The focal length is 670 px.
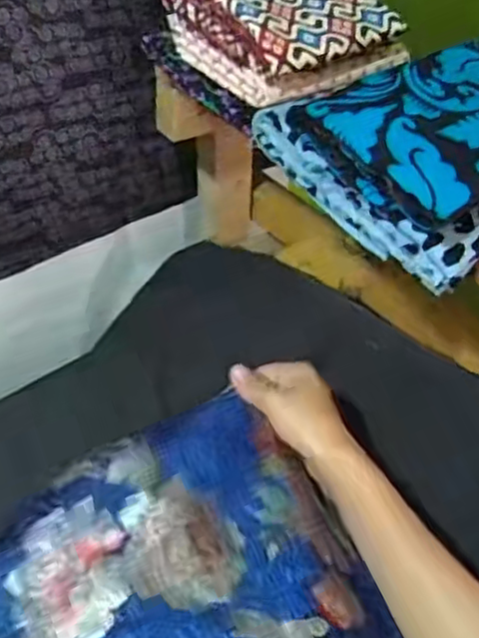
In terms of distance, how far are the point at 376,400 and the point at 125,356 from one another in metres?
0.28

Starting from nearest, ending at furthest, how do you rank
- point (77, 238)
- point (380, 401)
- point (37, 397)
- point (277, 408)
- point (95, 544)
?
point (95, 544) → point (277, 408) → point (37, 397) → point (380, 401) → point (77, 238)

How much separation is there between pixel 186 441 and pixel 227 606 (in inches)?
4.48

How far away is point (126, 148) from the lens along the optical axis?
0.79m

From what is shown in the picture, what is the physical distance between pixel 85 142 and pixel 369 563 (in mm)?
526

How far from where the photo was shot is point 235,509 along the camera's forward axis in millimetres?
464

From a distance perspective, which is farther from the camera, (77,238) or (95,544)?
(77,238)

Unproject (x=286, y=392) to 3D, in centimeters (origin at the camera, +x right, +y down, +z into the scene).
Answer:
(3.7, 5.4, 51.8)

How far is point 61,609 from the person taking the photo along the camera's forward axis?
1.314 ft

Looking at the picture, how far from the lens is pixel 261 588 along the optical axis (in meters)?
0.43

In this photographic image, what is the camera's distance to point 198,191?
85.1cm

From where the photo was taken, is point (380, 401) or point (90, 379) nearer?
point (90, 379)

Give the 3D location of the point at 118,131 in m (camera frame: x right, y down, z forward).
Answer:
(-0.139, -0.218, 0.767)

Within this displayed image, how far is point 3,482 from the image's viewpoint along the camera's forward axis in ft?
1.92

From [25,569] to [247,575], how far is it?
0.13m

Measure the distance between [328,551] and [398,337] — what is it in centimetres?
28.0

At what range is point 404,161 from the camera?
1.433 feet

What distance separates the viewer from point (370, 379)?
2.437 feet

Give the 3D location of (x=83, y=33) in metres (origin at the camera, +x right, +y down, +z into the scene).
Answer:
(-0.159, -0.292, 0.670)

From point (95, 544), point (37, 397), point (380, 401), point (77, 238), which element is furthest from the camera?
point (77, 238)

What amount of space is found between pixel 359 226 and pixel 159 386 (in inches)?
10.73

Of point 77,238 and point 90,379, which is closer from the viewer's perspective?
point 90,379

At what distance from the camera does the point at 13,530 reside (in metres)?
0.42
